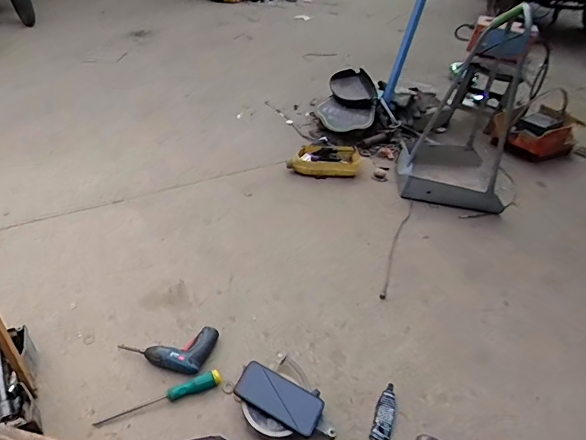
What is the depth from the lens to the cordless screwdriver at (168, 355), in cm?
91.2
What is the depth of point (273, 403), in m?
0.800
